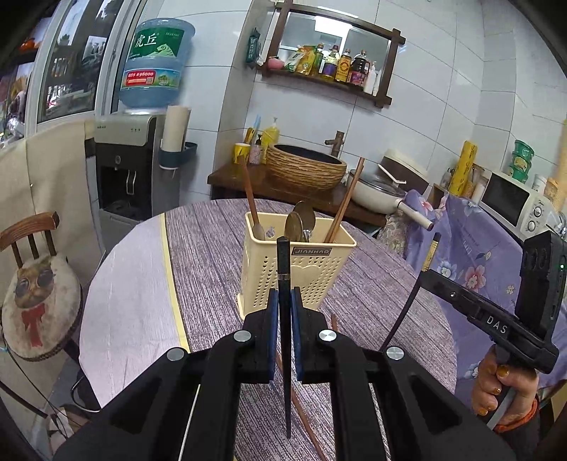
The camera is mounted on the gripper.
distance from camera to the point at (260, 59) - 29.8 inches
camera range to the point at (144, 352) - 8.6 inches
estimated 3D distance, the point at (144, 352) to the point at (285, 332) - 9.3 inches
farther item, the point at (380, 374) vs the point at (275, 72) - the point at (275, 72)
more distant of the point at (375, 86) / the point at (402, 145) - the point at (402, 145)
